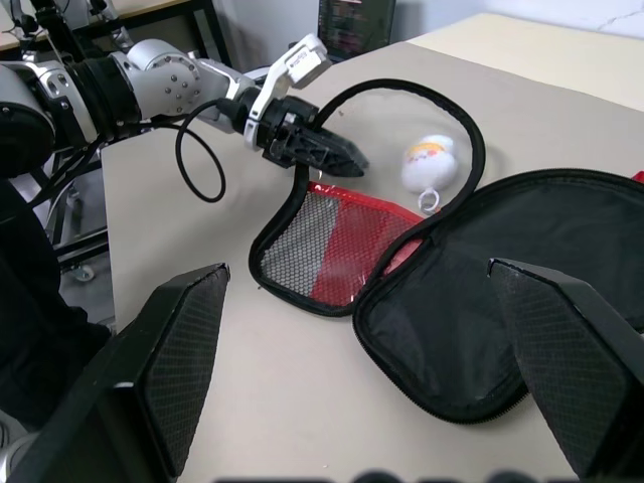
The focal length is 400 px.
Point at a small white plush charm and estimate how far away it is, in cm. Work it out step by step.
Pixel: (430, 166)
Edge pixels: (415, 192), (446, 137)
Size in the image = √((446 - 415)² + (192 - 137)²) = 63 px
True size ≈ 6.6 cm
Depth = focal length · true size / size in the image = 400 · 6.6 / 63 = 41.9 cm
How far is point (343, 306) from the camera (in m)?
0.314
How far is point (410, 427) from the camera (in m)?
0.238
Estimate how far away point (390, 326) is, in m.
0.283
